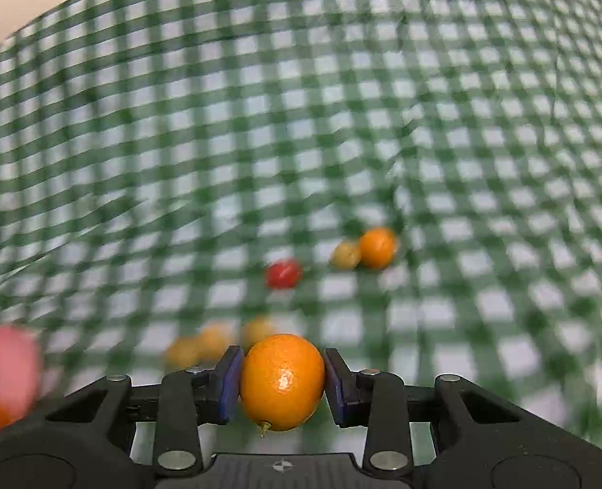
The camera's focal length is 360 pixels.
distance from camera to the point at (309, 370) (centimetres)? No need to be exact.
The depth is 12cm.

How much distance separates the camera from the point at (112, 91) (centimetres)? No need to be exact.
51cm, roughly.

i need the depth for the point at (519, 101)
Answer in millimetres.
The camera is 477mm from the point at (519, 101).

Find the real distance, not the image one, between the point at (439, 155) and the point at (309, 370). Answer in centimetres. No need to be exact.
Roughly 43cm in a straight line.

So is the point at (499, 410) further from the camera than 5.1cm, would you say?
yes

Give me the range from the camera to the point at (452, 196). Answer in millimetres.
About 430mm.

